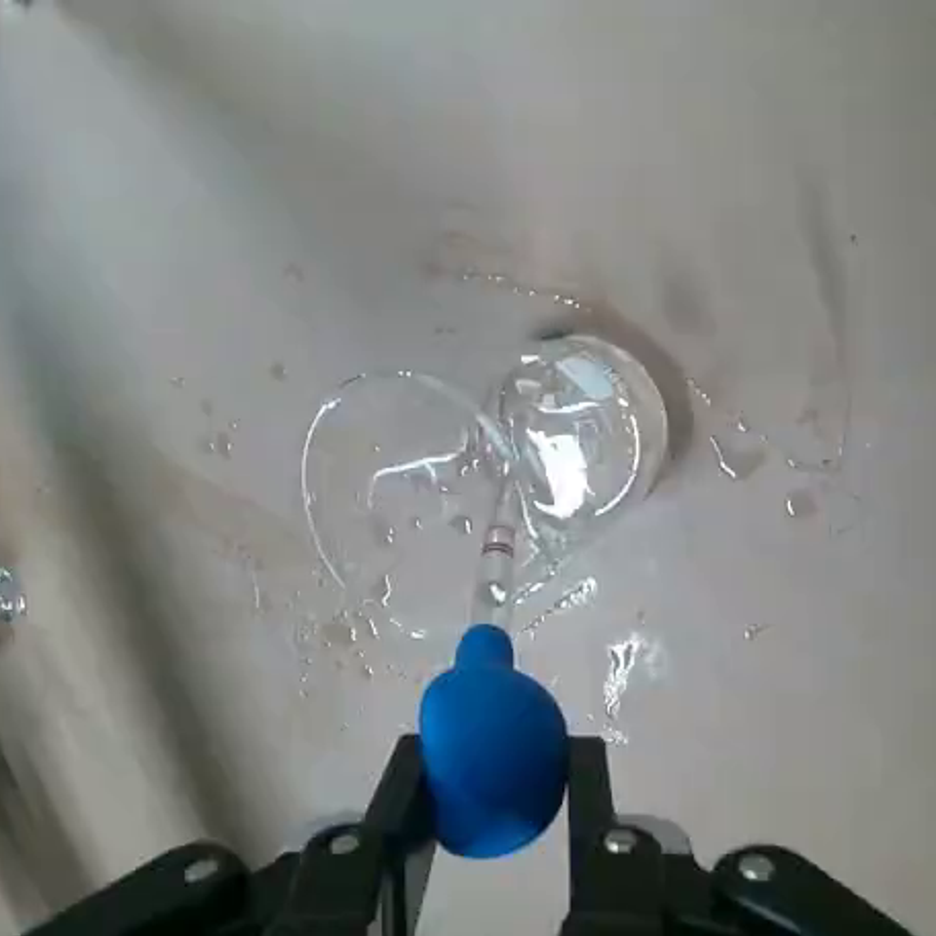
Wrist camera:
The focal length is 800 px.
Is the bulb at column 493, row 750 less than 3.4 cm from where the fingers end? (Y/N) Y
